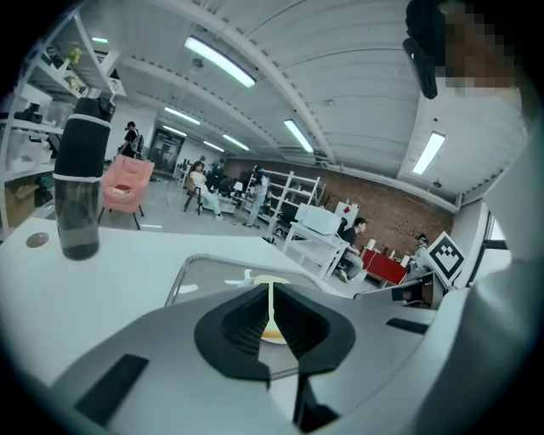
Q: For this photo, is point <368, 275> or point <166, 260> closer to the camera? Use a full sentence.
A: Of point <368, 275> and point <166, 260>, nearest the camera position is point <166, 260>.
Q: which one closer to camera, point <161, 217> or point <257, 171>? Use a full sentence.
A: Of point <161, 217> and point <257, 171>, nearest the camera position is point <161, 217>.
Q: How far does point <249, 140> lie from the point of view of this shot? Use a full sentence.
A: The range from the camera to point <249, 140> is 15.9ft.
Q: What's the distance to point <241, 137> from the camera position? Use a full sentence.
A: The range from the camera to point <241, 137> is 15.5ft.
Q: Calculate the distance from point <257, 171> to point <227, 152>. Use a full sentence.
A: A straight line from point <257, 171> to point <227, 152> would be 9.8ft long.
